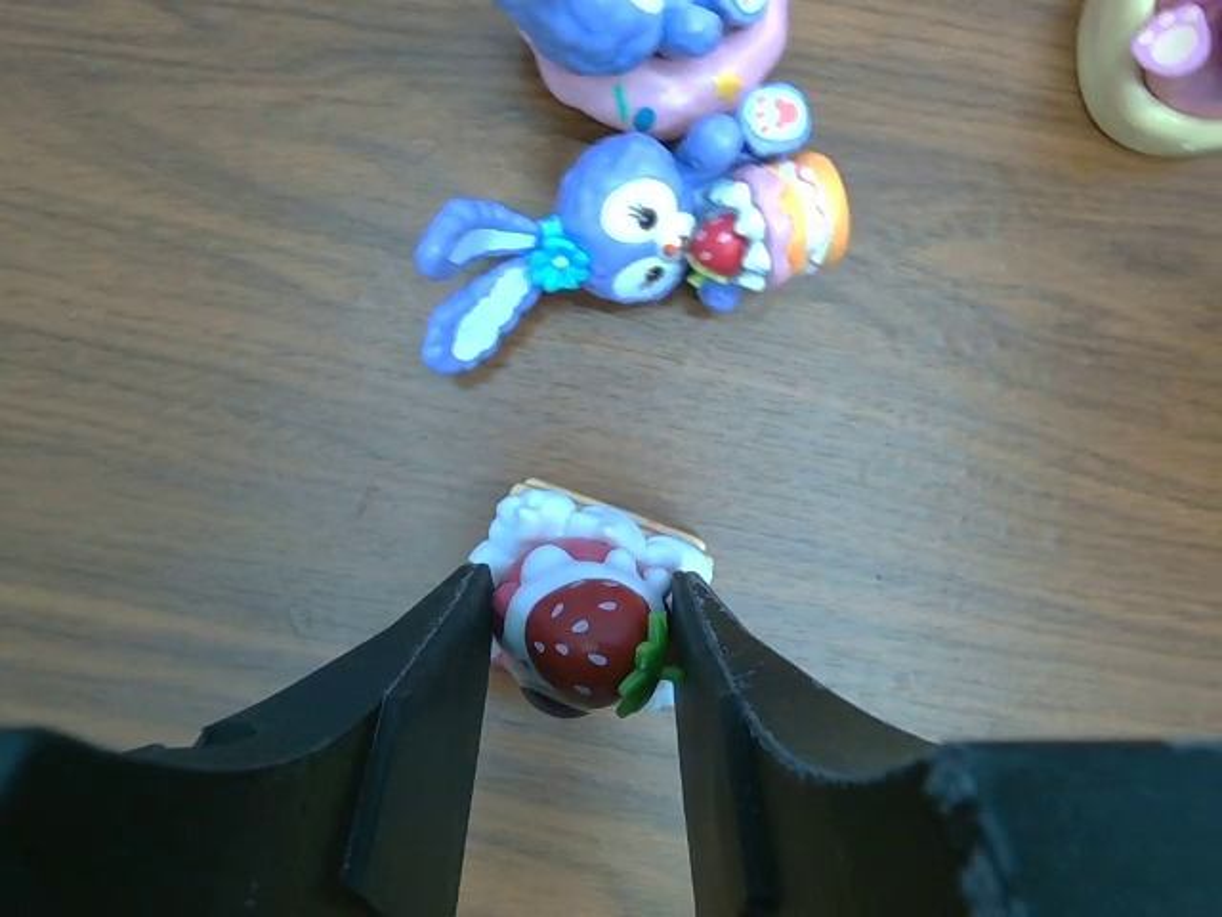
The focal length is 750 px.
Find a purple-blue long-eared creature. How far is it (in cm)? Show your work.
Location: (634, 199)
Opposite edges: (588, 150), (638, 302)
Size in pixels = sqrt((638 - 588)**2 + (302 - 150)**2) = 160 px
Physical size ~ 3.4 cm
Depth = focal length * physical size / size in pixels = 750 * 3.4 / 160 = 15.9 cm
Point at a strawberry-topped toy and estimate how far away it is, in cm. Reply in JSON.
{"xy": [579, 568], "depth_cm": 13.3}
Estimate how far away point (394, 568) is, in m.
0.184
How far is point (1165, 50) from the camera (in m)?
0.163
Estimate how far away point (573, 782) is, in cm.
19.0
